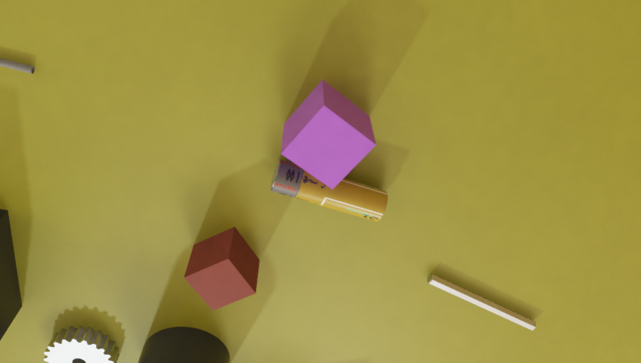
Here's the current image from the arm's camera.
Length of the straight line joining the block at 327,135 and the battery at 335,198? Tell me briefly.
Answer: Best guess: 3.8 centimeters.
What depth would a depth sensor at the camera report for the spot at 72,150? Tell me briefly.
Answer: 22.6 centimeters or so.
Looking at this photo, would you say the battery at 335,198 is nearer to the camera than the gear at 81,347?
Answer: Yes.
How much farther than the block at 327,135 is the spot at 126,333 from the camera? Tell me briefly.
Answer: 9.0 centimeters.
Compute the depth difference, the spot at 405,297 minus the spot at 239,85. Tell me briefly.
Answer: Roughly 6.3 centimeters.
